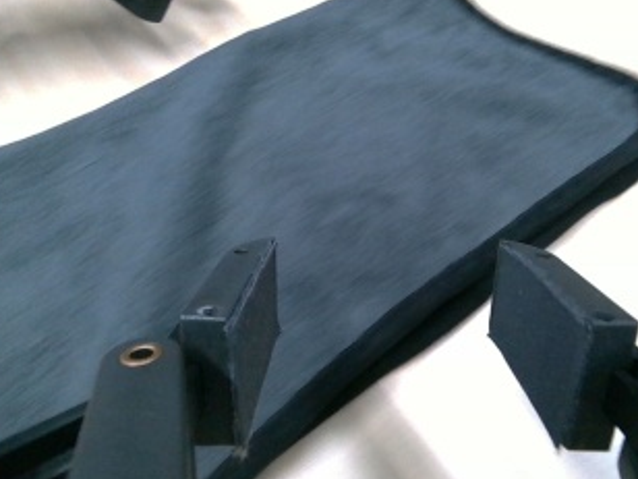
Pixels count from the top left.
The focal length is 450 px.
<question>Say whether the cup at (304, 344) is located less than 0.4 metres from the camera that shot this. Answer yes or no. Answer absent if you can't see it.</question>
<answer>absent</answer>
<question>Which is closer to where the photo was taken from, the spot at (610, 409) or the fabric at (297, 166)? Answer absent if you can't see it.</question>
<answer>The spot at (610, 409) is nearer the lens.</answer>
<question>Please report the distance between the lens and the spot at (125, 146).</question>
<answer>Somewhere near 0.208 metres.</answer>
